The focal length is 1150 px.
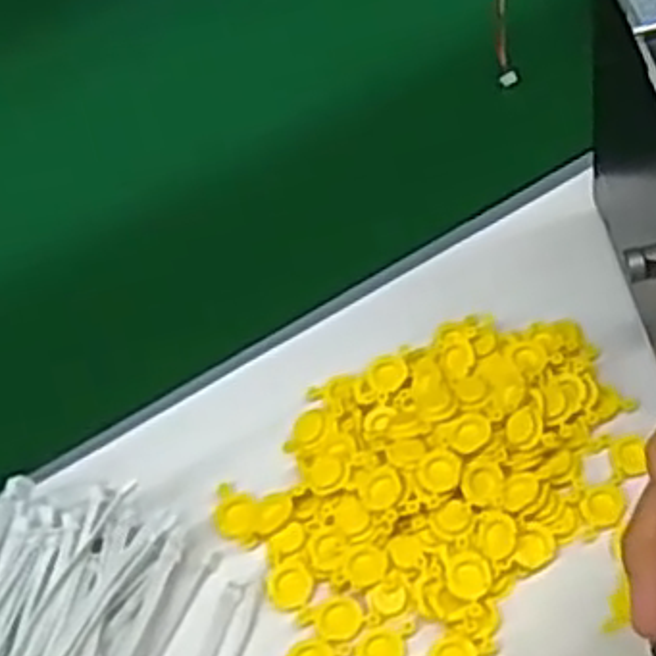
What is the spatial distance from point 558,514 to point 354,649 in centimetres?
8.9

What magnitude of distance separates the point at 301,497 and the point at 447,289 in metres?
0.124

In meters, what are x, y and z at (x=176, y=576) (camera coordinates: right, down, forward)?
(-0.055, 0.091, 0.462)

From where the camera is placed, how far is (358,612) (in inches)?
17.53

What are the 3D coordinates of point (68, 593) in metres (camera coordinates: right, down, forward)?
(-0.092, 0.094, 0.453)

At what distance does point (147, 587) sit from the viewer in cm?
45.4

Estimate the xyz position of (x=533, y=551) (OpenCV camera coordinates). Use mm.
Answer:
(78, 83, 442)

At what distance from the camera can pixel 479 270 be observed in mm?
533

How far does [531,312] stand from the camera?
1.720 feet

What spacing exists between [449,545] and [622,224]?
164 mm

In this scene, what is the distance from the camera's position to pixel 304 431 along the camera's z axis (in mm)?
489

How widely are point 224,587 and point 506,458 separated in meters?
0.117

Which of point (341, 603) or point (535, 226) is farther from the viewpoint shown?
point (535, 226)

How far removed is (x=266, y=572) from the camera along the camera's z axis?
1.523 ft

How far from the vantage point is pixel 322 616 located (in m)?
0.448

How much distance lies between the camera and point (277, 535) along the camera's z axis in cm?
46.8

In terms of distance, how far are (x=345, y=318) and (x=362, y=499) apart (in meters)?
0.108

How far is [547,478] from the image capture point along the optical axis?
0.449 metres
